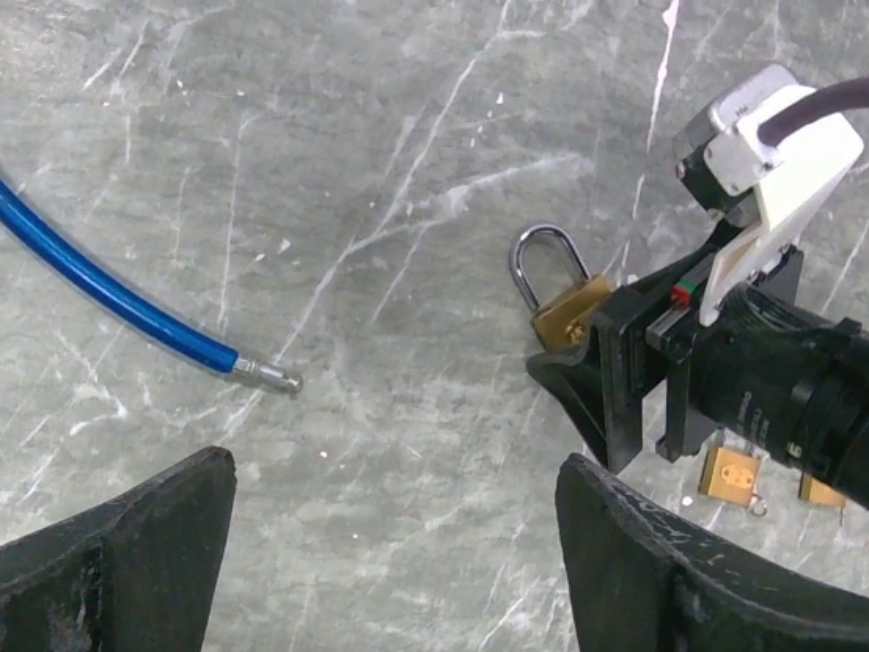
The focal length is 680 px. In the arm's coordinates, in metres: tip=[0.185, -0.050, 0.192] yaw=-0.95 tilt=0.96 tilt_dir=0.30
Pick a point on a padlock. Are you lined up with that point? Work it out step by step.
Padlock: pixel (558, 315)
Spot straight below the gripper: (247, 418)
Error right in the image ≈ 0.164 m
Error up in the image ≈ 0.055 m
Image right, in the arm's axes = (cos(yaw), sin(yaw)) = (cos(-0.95), sin(-0.95)) = (0.582, -0.813)
Image up, in the arm's axes = (-sin(yaw), cos(yaw)) = (0.813, 0.582)
Move = error right × image right + error up × image up = 0.164 × (0.582, -0.813) + 0.055 × (0.813, 0.582) = (0.140, -0.101) m
New position = tip + move = (0.185, -0.050) + (0.140, -0.101) = (0.325, -0.151) m
Distance to move = √(0.140² + (-0.101)²) = 0.173 m
Lined up (within 0.02 m)? 0.173 ≥ 0.02, so no
